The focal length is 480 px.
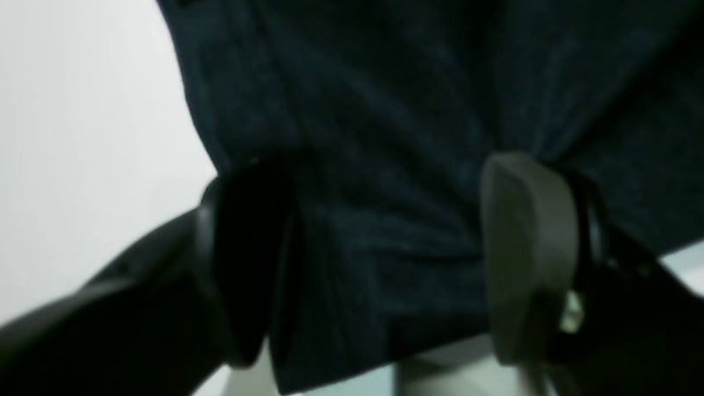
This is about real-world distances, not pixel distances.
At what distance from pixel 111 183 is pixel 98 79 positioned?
0.107ft

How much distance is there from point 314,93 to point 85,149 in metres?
0.078

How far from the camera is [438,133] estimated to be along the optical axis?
0.120 m

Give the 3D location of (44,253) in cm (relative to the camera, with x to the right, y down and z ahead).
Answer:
(-9.7, 1.8, 15.9)

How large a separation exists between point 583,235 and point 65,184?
0.499 ft

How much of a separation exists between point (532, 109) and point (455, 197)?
0.031 m

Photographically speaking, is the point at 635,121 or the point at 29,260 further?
the point at 29,260

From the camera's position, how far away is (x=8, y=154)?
6.50 inches

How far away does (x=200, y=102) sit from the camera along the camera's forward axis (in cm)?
13.5

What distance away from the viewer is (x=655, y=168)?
11.2 cm

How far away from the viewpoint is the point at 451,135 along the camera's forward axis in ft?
0.392

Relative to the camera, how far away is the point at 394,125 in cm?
12.2

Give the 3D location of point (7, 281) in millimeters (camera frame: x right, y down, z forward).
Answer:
(-112, 28, 163)

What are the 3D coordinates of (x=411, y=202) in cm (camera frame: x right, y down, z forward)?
(1.5, 0.1, 11.6)

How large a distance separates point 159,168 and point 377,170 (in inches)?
2.71

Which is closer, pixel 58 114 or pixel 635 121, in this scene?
pixel 635 121

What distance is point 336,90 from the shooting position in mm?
127

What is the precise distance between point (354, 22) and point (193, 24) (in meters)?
0.044

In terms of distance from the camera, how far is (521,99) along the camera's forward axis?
12.0cm

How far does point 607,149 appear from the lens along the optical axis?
115 mm
